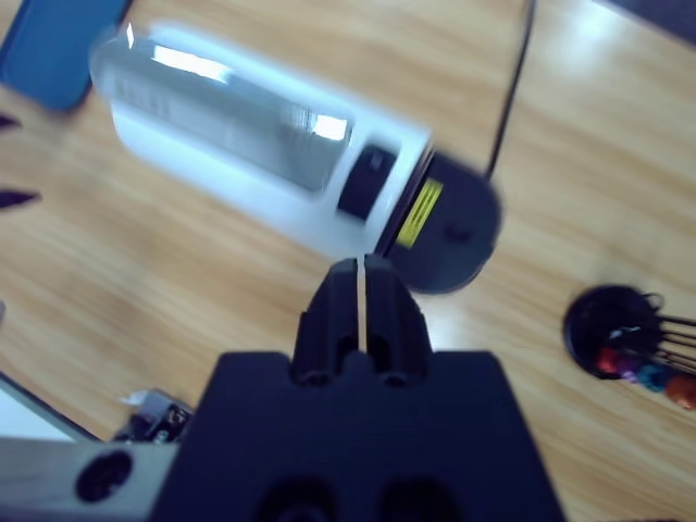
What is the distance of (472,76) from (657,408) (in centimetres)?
45.8

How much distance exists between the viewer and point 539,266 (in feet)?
1.271

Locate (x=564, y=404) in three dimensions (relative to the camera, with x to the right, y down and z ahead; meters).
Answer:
(0.250, 0.154, 0.388)

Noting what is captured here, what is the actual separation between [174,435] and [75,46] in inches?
21.36

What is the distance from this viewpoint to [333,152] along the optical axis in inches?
7.32

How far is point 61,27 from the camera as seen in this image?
0.430 m

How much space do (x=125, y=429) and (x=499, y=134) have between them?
23.25 inches

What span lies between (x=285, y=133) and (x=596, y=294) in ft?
1.259

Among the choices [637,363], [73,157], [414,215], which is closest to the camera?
[414,215]

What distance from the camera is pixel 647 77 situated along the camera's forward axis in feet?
1.219

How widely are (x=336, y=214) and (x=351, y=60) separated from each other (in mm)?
315

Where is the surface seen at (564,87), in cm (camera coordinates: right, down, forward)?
(24.7, -22.5, 38.0)

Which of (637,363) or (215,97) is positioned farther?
(637,363)

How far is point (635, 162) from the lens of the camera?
375mm

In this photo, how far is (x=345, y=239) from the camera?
0.196m

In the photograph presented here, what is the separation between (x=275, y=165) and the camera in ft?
0.621

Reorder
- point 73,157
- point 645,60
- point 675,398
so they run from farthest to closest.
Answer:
point 73,157 > point 645,60 > point 675,398

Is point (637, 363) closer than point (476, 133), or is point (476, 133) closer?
point (637, 363)

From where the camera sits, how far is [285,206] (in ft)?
0.654

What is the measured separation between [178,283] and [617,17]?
0.639m

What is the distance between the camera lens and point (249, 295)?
0.418m

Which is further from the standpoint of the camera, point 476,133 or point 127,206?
point 127,206

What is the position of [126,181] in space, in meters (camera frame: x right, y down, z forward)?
(-0.308, -0.127, 0.428)
